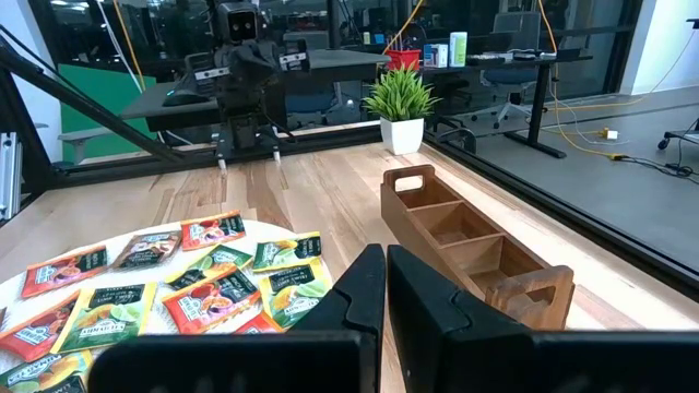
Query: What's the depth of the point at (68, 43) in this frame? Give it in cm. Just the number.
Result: 309.8
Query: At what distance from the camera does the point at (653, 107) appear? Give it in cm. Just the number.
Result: 409.3
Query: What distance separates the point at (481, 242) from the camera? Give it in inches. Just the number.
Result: 13.1
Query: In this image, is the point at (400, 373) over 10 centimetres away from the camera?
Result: yep
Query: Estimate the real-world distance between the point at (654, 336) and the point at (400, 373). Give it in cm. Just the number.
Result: 24.9
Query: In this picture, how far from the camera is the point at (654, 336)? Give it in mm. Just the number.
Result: 35
